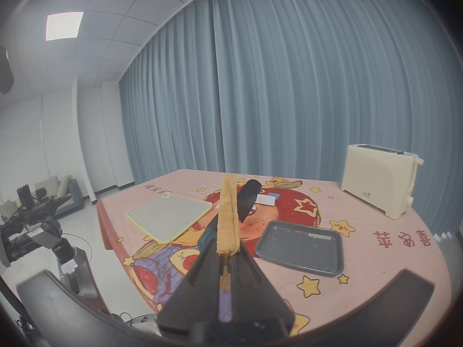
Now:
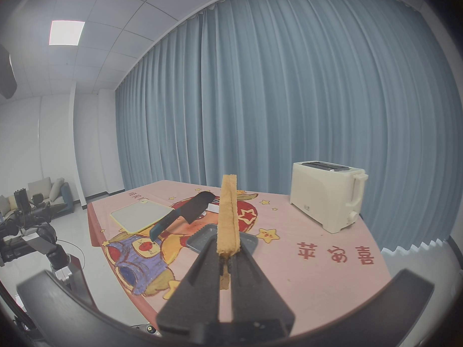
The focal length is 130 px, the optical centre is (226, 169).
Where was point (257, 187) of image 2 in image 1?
[283, 175]
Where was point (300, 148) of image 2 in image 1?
[328, 133]
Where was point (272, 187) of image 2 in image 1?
[299, 175]
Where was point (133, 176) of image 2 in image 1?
[143, 168]
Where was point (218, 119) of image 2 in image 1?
[238, 102]
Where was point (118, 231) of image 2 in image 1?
[143, 240]
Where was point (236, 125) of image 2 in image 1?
[257, 108]
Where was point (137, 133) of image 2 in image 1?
[145, 123]
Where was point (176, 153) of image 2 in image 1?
[190, 141]
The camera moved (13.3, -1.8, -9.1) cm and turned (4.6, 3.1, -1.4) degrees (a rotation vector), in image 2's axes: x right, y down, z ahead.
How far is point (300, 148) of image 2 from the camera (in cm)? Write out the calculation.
Match in image 1: (328, 133)
Lens distortion: too large to triangulate
Depth by eye ≈ 89.5 cm
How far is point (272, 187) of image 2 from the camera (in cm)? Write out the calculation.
Match in image 1: (299, 175)
Lens distortion: too large to triangulate
Depth by eye ≈ 105.2 cm
